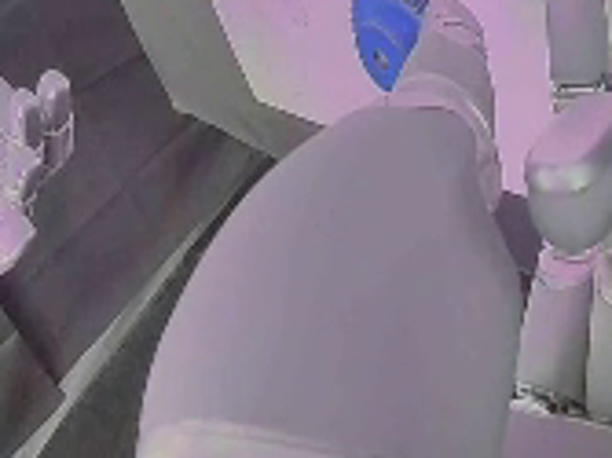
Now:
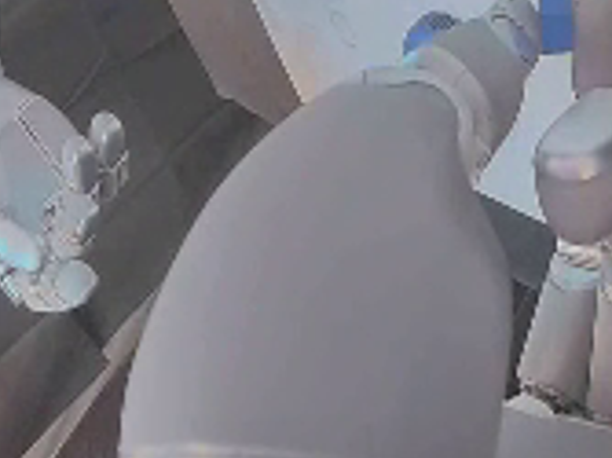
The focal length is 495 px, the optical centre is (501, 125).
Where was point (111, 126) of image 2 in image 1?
[59, 84]
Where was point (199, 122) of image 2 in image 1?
[160, 149]
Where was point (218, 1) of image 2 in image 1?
[173, 0]
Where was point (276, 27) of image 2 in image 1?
[230, 16]
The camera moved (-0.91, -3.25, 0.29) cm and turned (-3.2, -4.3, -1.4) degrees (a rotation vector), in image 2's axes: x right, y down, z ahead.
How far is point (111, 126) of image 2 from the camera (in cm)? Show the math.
Same point in image 1: (59, 84)
Lens distortion: too large to triangulate
Depth by eye ≈ 19.8 cm
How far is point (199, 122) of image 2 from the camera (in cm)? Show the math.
Same point in image 1: (160, 149)
Lens distortion: too large to triangulate
Depth by eye ≈ 115.1 cm
